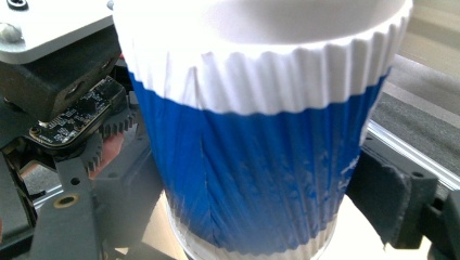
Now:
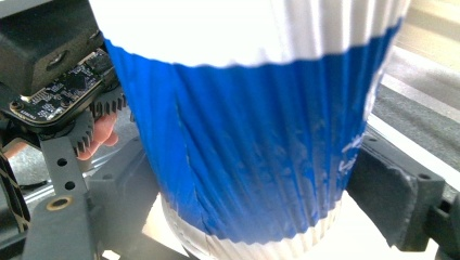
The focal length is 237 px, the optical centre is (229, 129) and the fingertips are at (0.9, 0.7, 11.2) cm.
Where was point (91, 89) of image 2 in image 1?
[101, 113]
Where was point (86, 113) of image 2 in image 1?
[95, 134]
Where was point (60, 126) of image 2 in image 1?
[73, 148]
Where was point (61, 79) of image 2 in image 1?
[74, 105]
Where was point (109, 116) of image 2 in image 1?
[116, 136]
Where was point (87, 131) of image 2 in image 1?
[97, 152]
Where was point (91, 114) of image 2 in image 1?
[101, 135]
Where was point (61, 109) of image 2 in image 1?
[74, 133]
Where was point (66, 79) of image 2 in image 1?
[78, 105]
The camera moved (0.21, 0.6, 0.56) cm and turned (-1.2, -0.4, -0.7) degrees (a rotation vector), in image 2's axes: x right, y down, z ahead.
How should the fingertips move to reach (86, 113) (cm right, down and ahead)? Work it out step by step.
Match in image 1: (95, 134)
Lens distortion: small
Corrected for the turn = (95, 134) rotated by (1.2, 0.4, 0.7) degrees = (97, 127)
Parallax in y = 127 − 113 = 14 px
Pixels from centre = 127 − 129 = -2 px
Depth = (focal length × move down − pixels from centre × move ahead) ÷ parallax = (237 × 0.6 − (-2) × 0.56) ÷ 14 = (142.2 − (-1.12)) ÷ 14 = 143.32 ÷ 14 = 10.2 cm
Right of the camera = (x − centre x) × depth ÷ focal length = (86 − 229) × 10.2 ÷ 237 = -6.2 cm
Down from the camera = (y − centre y) × depth ÷ focal length = (113 − 129) × 10.2 ÷ 237 = -0.7 cm
From the fingertips = (right, down, depth) − fingertips = (-6.2, -0.7, 10.2) − (0.9, 0.7, 11.2) = (-7.1, -1.4, -1.0) cm
Between the fingers? no
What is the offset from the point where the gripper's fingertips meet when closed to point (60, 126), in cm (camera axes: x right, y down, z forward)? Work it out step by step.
Match in image 1: (73, 148)
Lens distortion: small
Corrected for the turn = (73, 148) rotated by (1.2, 0.4, 0.7) degrees = (75, 141)
Parallax in x = 75 − 60 = 15 px
Pixels from centre = 75 − 229 = -154 px
Depth = (focal length × move right − pixels from centre × move ahead) ÷ parallax = (237 × 0.21 − (-154) × 0.56) ÷ 15 = (49.77 − (-86.24)) ÷ 15 = 136.01 ÷ 15 = 9.1 cm
Right of the camera = (x − centre x) × depth ÷ focal length = (60 − 229) × 9.1 ÷ 237 = -6.5 cm
Down from the camera = (y − centre y) × depth ÷ focal length = (126 − 129) × 9.1 ÷ 237 = -0.1 cm
From the fingertips = (right, down, depth) − fingertips = (-6.5, -0.1, 9.1) − (0.9, 0.7, 11.2) = (-7.4, -0.8, -2.1) cm
Between the fingers? no
